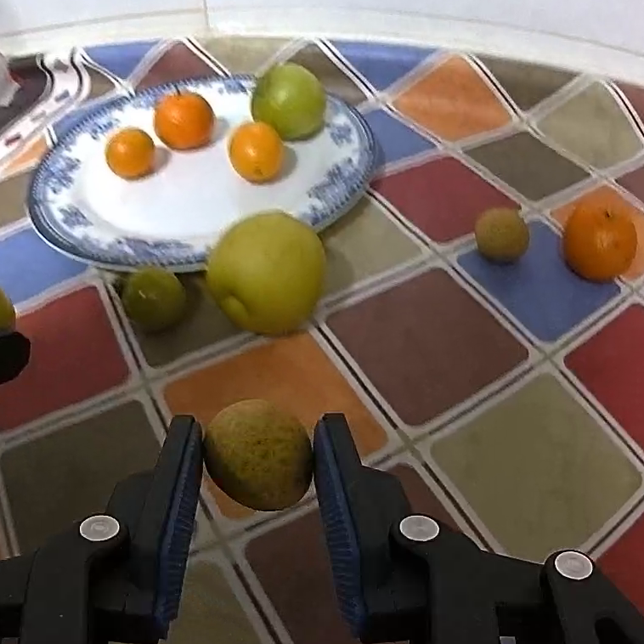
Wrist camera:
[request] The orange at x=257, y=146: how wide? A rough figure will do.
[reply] roughly 3 cm
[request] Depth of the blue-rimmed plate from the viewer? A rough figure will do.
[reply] 29 cm or so.
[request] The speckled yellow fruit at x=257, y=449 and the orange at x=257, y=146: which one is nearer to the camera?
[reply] The speckled yellow fruit is nearer.
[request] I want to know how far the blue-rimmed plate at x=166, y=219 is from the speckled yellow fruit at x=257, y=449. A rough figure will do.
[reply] That's roughly 20 cm.
